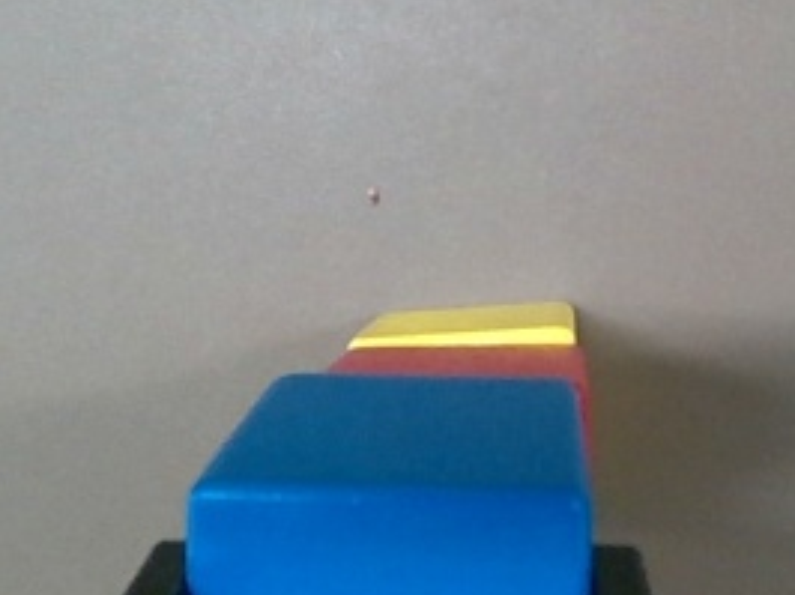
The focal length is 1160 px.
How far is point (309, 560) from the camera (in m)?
0.136
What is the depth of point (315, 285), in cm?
29.7
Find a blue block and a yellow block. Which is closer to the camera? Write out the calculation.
Blue block: pixel (390, 527), depth ~ 13.6 cm
Yellow block: pixel (548, 321), depth ~ 27.7 cm
Compare the depths: 13.6 < 27.7
Closer: blue block
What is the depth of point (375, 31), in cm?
29.5
